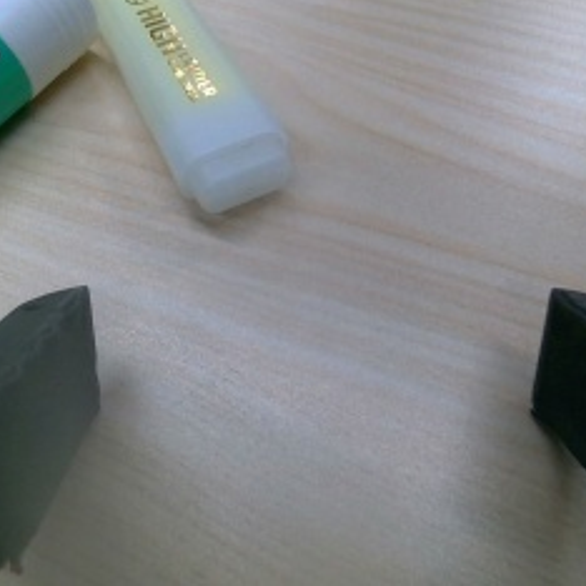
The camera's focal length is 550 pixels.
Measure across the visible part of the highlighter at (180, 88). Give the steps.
True span ≈ 2.4 cm
Opposite edges: (138, 110), (230, 63)
Span in the image = √((230 − 138)² + (110 − 63)²) = 103 px
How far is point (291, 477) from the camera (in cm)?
9.6
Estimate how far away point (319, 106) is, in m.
0.138
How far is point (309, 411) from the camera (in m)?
0.102
